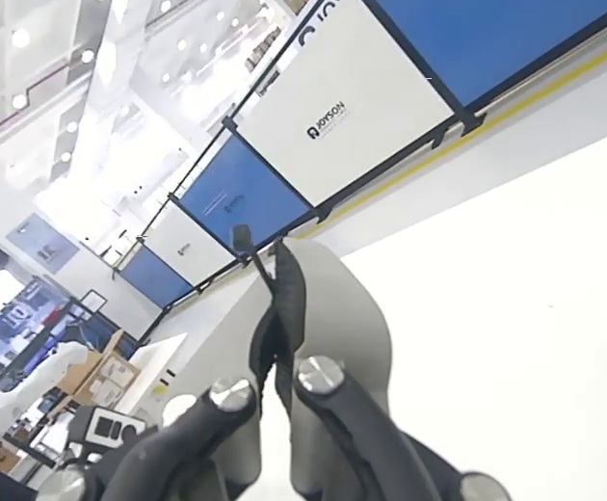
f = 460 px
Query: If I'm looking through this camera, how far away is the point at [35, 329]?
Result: Around 460.5 cm
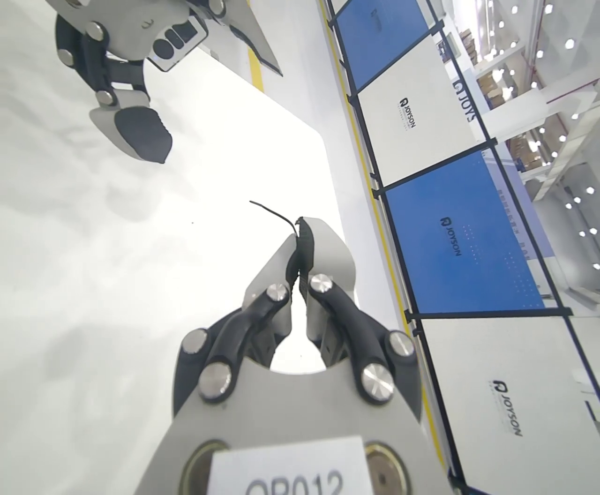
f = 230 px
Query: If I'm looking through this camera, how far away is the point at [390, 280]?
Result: Around 212.7 cm
